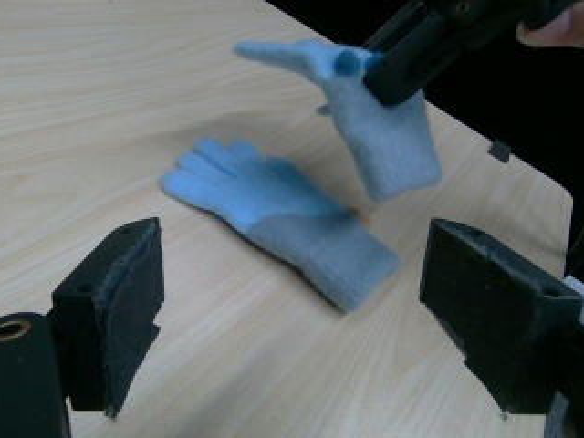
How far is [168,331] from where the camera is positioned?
154 mm

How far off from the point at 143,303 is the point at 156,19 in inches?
14.13

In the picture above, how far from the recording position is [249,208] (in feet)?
0.68

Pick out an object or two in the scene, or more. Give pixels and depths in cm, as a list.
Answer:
- blue gloves (283, 214): 21.2 cm

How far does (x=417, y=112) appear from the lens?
0.20 m

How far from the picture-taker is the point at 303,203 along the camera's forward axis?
9.01 inches

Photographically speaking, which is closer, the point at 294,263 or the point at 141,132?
the point at 294,263

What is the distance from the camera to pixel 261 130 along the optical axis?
29.0 centimetres

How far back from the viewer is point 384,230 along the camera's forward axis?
0.26 metres

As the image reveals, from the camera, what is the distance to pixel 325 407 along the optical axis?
159 millimetres

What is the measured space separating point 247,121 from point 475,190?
20.5cm

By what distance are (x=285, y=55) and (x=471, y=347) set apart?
0.15 m

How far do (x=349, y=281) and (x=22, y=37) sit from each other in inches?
10.82

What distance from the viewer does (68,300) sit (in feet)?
0.20

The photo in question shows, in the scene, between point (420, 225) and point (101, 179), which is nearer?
point (101, 179)

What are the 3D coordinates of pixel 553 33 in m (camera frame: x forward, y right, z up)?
(0.162, 0.102, 0.072)

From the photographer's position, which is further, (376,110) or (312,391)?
(376,110)

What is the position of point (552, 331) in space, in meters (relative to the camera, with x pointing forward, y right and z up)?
(0.073, 0.045, -0.020)
